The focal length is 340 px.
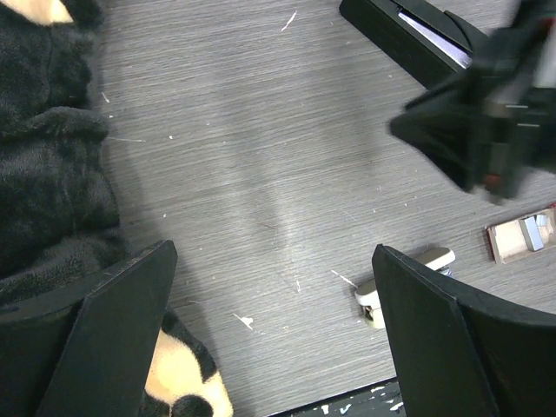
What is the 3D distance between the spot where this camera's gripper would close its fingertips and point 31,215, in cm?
15.9

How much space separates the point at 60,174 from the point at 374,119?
278mm

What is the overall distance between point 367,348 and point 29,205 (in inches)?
12.41

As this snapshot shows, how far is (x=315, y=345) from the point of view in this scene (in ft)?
1.113

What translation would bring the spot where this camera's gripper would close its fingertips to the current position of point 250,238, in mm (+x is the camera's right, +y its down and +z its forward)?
(-24, 10, 178)

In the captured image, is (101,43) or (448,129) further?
(101,43)

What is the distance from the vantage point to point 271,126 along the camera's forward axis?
328 mm

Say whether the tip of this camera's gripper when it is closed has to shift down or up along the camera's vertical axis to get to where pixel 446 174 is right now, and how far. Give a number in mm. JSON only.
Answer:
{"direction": "up", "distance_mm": 41}

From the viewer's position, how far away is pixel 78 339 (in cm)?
7.6

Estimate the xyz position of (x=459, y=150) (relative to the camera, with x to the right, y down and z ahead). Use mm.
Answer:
(108, -35, 202)

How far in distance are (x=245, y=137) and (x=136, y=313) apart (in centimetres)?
24.1

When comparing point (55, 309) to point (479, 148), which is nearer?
point (55, 309)

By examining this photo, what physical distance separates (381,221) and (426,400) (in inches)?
10.25

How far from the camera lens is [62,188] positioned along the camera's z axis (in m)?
0.235

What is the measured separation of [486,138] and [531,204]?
272mm

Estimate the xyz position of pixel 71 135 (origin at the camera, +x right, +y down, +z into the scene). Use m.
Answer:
(-0.148, -0.053, 0.242)

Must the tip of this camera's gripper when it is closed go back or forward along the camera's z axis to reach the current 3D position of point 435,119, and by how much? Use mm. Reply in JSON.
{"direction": "forward", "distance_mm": 52}

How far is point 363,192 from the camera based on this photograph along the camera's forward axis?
34.2 cm

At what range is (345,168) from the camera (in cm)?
33.9

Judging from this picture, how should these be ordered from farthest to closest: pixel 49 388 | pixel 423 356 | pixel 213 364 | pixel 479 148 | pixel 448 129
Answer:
pixel 213 364 → pixel 448 129 → pixel 479 148 → pixel 423 356 → pixel 49 388

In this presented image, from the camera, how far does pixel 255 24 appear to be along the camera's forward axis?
32.3 centimetres

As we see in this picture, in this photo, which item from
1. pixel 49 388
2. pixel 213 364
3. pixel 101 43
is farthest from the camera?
pixel 101 43

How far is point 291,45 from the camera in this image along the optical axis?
0.329 m

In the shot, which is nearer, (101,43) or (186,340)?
(186,340)

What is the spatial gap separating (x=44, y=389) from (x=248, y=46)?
0.320 m

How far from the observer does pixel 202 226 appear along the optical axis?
0.322 m

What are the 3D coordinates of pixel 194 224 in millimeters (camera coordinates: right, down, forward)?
(-79, 14, 321)
